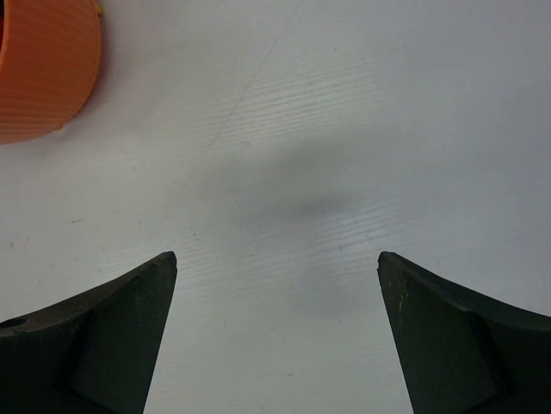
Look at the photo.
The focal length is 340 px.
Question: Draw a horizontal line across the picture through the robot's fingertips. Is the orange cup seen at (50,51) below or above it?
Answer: above

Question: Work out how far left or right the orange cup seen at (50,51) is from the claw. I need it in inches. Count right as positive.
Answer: -4.5

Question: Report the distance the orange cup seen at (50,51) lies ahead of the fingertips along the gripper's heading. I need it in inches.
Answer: 3.7

